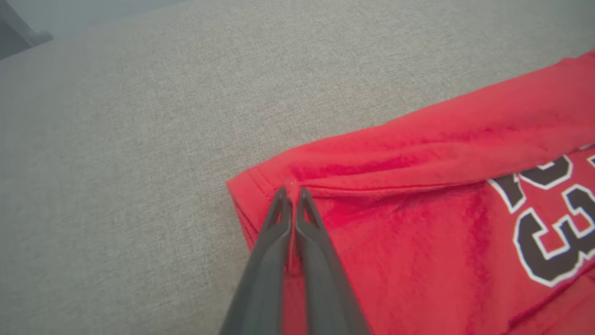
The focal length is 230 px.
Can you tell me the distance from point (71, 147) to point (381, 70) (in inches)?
9.29

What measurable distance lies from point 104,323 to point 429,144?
0.20m

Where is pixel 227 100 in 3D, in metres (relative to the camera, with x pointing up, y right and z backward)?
(0.045, -0.051, -0.170)

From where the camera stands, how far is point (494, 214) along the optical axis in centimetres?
12.8

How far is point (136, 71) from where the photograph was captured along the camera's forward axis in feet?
0.62

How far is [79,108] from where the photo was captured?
6.70 inches

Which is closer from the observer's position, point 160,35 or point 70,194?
point 70,194

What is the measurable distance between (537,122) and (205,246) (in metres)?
0.24

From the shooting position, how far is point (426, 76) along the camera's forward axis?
18.3 cm

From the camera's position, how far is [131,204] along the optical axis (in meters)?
0.13

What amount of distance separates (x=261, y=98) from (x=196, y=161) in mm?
65

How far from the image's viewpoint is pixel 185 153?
0.491 feet

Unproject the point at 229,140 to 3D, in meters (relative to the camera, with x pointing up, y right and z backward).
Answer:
(0.014, -0.045, -0.154)

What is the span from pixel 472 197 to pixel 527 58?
0.17 metres

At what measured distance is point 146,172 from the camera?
5.65 inches

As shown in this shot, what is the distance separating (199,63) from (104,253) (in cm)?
15.1

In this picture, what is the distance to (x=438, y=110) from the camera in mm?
159

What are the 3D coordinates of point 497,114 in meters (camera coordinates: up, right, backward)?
(0.033, 0.141, -0.156)

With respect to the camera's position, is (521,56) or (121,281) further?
(521,56)

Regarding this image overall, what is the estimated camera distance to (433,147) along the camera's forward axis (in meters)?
0.14

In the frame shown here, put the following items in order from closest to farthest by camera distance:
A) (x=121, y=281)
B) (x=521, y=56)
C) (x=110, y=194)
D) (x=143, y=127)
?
(x=121, y=281), (x=110, y=194), (x=143, y=127), (x=521, y=56)

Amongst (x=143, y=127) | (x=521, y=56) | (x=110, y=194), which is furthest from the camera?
(x=521, y=56)
